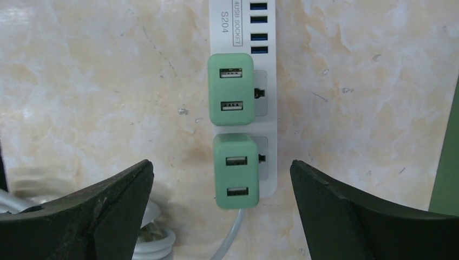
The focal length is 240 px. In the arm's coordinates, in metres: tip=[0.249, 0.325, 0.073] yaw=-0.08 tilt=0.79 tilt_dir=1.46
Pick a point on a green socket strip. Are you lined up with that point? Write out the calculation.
Green socket strip: at (235, 146)
Where the gripper would land if lowered vertically: (223, 163)
Offset right in the picture ≈ 0.006 m
Offset up in the picture ≈ 0.014 m
Picture right, in the arm's axes = (cos(yaw), sin(yaw)) = (cos(-0.08), sin(-0.08)) = (0.997, -0.080)
Picture up, in the arm's axes = (-sin(yaw), cos(yaw)) = (0.080, 0.997)
Move = offset right × picture right + offset up × picture up = 0.006 × (0.997, -0.080) + 0.014 × (0.080, 0.997) = (0.007, 0.013) m
Target = tip + move = (0.249, 0.325) + (0.007, 0.013) = (0.256, 0.338) m
Distance to move = √(0.007² + 0.013²) = 0.015 m
Lined up (within 0.02 m)? 0.015 < 0.02, so yes
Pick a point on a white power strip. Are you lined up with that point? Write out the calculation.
White power strip: at (243, 18)
Where the gripper would land if lowered vertically: (223, 163)
Offset right in the picture ≈ 0.014 m
Offset up in the picture ≈ 0.100 m
Picture right, in the arm's axes = (cos(yaw), sin(yaw)) = (cos(-0.08), sin(-0.08)) = (0.997, -0.080)
Picture up, in the arm's axes = (-sin(yaw), cos(yaw)) = (0.080, 0.997)
Move = offset right × picture right + offset up × picture up = 0.014 × (0.997, -0.080) + 0.100 × (0.080, 0.997) = (0.022, 0.099) m
Target = tip + move = (0.249, 0.325) + (0.022, 0.099) = (0.271, 0.424) m
Distance to move = √(0.022² + 0.099²) = 0.101 m
Lined up (within 0.02 m)? 0.101 ≥ 0.02, so no
